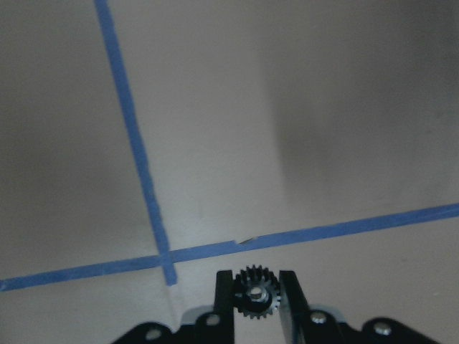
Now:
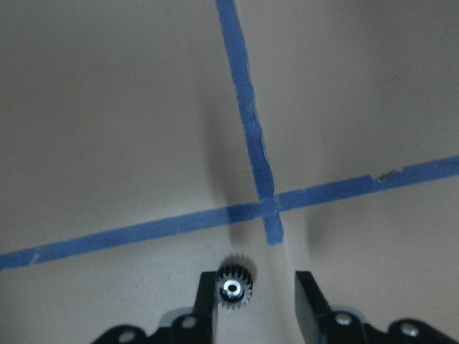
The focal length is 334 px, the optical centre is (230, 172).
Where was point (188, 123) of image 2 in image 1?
[108, 200]
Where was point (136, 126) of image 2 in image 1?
[73, 200]
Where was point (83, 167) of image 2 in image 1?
[36, 226]
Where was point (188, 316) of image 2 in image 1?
on the gripper
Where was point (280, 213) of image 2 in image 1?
[174, 263]
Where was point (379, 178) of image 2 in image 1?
[241, 243]
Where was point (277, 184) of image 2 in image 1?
[171, 244]
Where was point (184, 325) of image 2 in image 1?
on the gripper
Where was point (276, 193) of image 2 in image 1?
[171, 250]
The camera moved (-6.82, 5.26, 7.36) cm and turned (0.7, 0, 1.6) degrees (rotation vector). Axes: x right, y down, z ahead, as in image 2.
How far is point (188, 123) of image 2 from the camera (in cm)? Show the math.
In image 1: (108, 200)
Lens distortion: small
Without the rotation = (108, 200) rotated by (-0.7, 0, -1.6) degrees = (109, 208)
Parallax in y = 208 - 123 = 85 px
Pixels from centre = 208 - 172 = 36 px
Depth = (focal length × move down - pixels from centre × move ahead) / parallax = (334 × 5.26 - 36 × 7.36) / 85 = (1756.84 - 264.96) / 85 = 1491.88 / 85 = 17.6 cm
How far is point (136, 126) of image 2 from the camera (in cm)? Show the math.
In image 1: (73, 200)
Lens distortion: small
Without the rotation = (73, 200) rotated by (-0.7, 0, -1.6) degrees = (74, 208)
Parallax in y = 208 - 126 = 82 px
Pixels from centre = 208 - 172 = 36 px
Depth = (focal length × move down - pixels from centre × move ahead) / parallax = (334 × 5.26 - 36 × 7.36) / 82 = (1756.84 - 264.96) / 82 = 1491.88 / 82 = 18.2 cm
